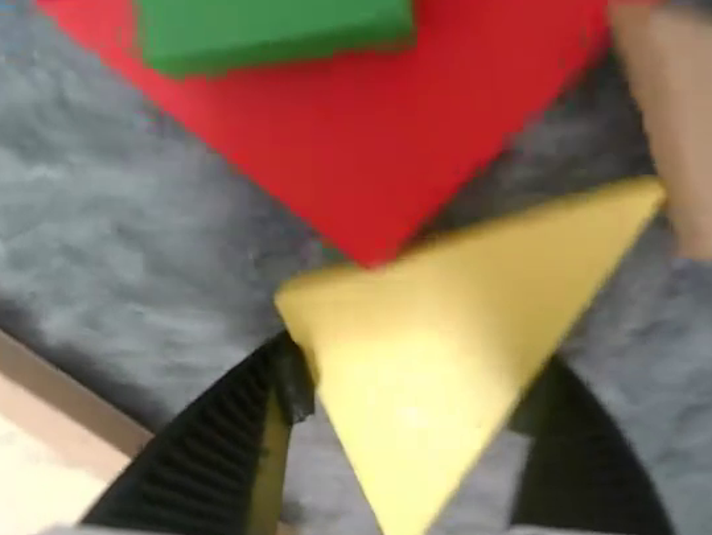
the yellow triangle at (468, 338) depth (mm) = 103
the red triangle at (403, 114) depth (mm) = 93
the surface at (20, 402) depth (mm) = 117
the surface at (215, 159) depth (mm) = 103
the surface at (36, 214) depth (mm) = 110
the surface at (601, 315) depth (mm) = 107
